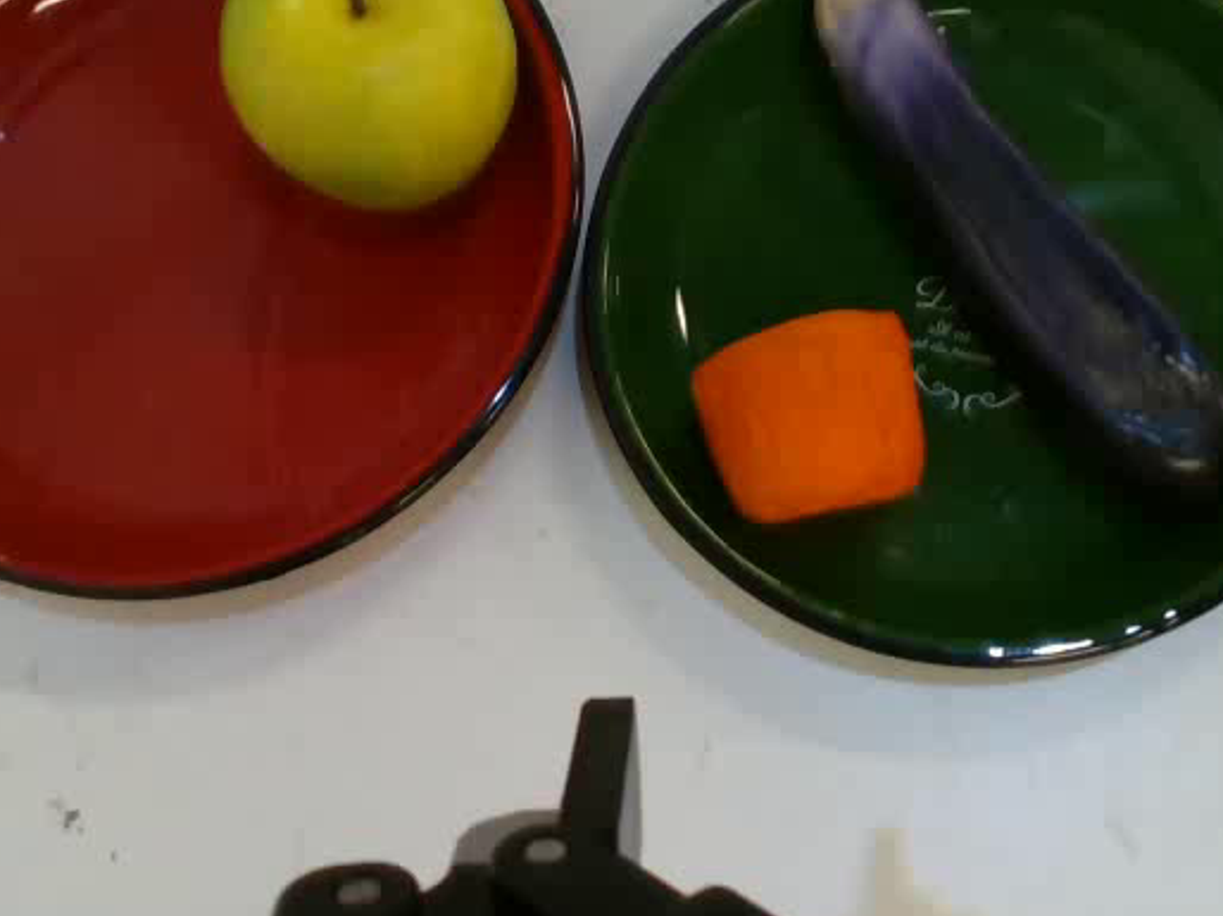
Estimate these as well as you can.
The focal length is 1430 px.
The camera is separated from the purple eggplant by 40.5 cm.
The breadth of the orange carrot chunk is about 6.0 cm.
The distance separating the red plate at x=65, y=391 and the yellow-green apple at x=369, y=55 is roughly 14.9 cm.
